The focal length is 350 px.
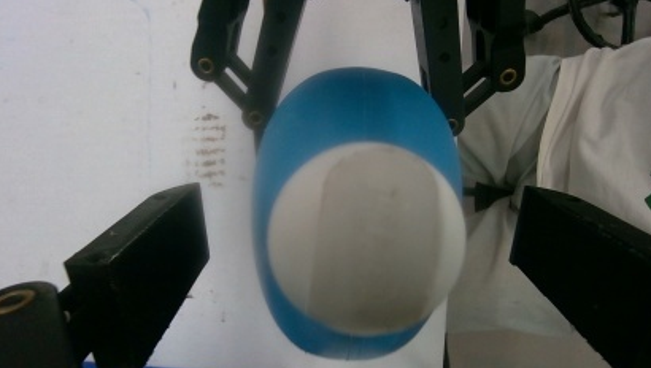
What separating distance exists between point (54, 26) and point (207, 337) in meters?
0.347

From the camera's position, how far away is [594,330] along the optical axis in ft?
0.279

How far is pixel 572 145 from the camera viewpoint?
15.79 inches

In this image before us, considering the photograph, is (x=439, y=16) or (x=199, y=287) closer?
(x=439, y=16)

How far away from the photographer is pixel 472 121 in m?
0.479

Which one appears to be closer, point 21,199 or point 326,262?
point 326,262

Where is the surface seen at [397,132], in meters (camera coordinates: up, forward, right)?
(0.009, 0.062, 0.013)

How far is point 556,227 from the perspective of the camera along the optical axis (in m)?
0.095

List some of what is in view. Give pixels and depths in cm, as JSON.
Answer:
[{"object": "white cap", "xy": [365, 241], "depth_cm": 4.2}, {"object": "bottle", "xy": [353, 103], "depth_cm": 6.9}]

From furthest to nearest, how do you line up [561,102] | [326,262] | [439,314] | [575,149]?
[561,102] → [575,149] → [439,314] → [326,262]

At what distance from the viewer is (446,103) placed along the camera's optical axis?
9.9 cm

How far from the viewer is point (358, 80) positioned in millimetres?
82

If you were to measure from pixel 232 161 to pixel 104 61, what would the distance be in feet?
0.535

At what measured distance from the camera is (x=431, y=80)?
0.094 metres

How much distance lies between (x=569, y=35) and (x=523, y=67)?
3.759 ft

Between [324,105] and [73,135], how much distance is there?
0.375m

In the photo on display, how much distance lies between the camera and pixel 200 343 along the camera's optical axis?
347mm

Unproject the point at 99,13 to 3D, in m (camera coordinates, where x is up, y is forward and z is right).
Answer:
(0.168, 0.338, -0.223)
